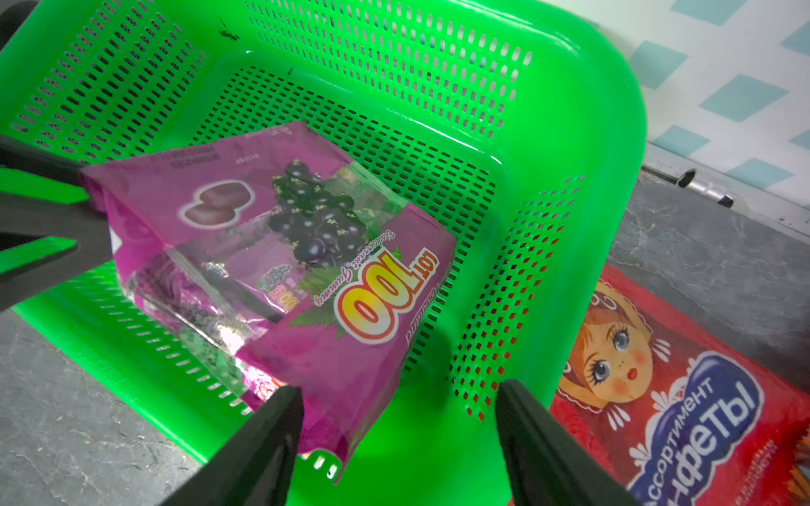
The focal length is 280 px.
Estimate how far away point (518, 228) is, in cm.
20.2
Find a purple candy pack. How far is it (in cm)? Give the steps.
Position in the image: (271, 251)
Edge pixels: (131, 159), (403, 362)
Apparent span = √((403 - 131)² + (362 - 159)²) = 339 px
Real span ≈ 16.8 cm
Distance from the camera = focal length × real span / apparent span = 280 × 16.8 / 339 = 13.9 cm
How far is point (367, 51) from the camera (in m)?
0.224
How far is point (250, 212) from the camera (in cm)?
15.1
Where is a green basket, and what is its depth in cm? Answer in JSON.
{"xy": [485, 104], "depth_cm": 21.1}
